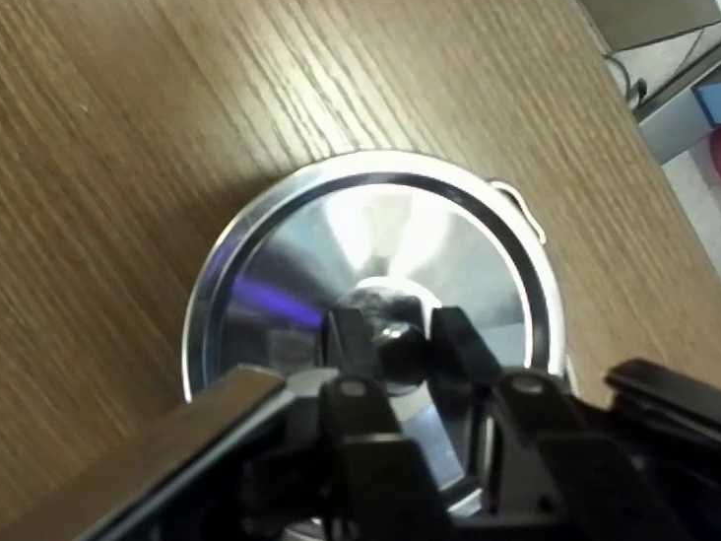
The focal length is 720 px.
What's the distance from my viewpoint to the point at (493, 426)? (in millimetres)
Approx. 131 millimetres.

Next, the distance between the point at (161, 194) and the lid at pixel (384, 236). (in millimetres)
Approx. 64 millimetres.

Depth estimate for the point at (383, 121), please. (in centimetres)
Approx. 21.7 centimetres.

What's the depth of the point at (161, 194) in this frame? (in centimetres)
Approx. 19.6 centimetres.

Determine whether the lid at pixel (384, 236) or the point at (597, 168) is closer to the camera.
The lid at pixel (384, 236).

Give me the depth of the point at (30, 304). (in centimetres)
Approx. 18.7 centimetres.

